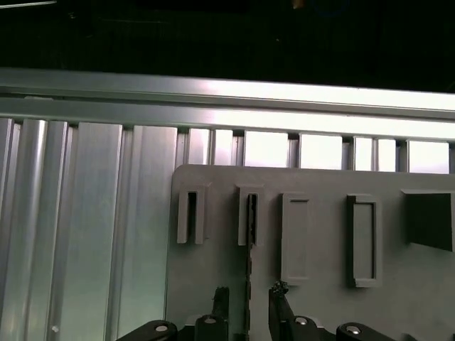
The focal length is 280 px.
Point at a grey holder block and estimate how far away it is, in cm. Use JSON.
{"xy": [430, 209], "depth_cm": 17.0}
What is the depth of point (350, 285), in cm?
18.9
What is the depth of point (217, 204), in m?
0.191
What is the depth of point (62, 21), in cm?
91.4
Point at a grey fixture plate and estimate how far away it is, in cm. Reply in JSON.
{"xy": [351, 264], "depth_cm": 18.3}
